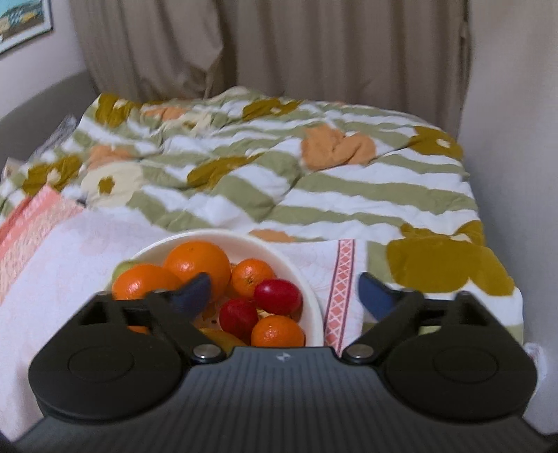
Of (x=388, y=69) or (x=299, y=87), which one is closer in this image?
(x=388, y=69)

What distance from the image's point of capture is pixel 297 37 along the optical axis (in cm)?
98.6

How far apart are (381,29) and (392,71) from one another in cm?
20.8

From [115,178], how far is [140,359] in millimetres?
824

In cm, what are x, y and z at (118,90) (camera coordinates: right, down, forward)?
(-103.6, -78.4, 127.3)

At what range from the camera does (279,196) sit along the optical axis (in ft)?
2.011

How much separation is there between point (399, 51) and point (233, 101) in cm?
77.8

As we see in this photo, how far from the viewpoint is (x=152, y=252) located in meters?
0.227

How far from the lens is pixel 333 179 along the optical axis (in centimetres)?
65.1

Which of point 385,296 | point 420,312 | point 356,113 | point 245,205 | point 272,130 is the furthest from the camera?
point 356,113

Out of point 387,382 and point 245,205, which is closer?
point 387,382

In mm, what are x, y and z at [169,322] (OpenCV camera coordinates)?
(-35, 33, 70)

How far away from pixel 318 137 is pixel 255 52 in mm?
689

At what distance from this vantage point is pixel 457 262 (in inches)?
12.26

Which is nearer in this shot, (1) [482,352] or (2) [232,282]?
(1) [482,352]

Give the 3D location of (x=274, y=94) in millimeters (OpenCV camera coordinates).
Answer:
(-38, -608, 1224)

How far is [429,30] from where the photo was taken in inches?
30.18

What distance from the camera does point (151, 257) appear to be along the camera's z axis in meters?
0.227

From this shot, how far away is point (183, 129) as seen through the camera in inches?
34.92

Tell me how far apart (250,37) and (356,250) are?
116.4 centimetres

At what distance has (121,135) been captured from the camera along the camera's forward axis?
87.3 centimetres

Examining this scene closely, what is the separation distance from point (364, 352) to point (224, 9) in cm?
132.8

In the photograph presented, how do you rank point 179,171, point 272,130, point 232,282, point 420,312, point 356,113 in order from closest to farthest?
1. point 420,312
2. point 232,282
3. point 179,171
4. point 272,130
5. point 356,113
